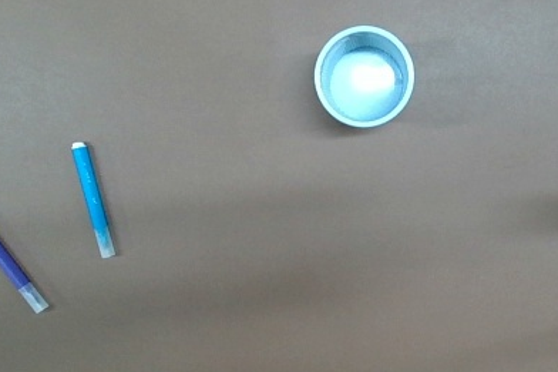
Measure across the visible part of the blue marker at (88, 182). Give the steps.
Physical span ≈ 13.1 cm
Edges: (78, 143), (108, 256)
Span in pixels = √((108 − 78)² + (256 − 143)²) = 117 px
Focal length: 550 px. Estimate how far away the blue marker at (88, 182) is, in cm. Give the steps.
Distance = focal length × physical span / span in pixels = 550 × 13.1 / 117 = 61.6 cm
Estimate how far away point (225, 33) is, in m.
0.588
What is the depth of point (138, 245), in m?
0.636
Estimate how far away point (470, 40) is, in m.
0.583
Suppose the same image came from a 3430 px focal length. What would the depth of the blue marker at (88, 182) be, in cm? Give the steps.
Distance = focal length × physical span / span in pixels = 3430 × 13.1 / 117 = 384.0 cm
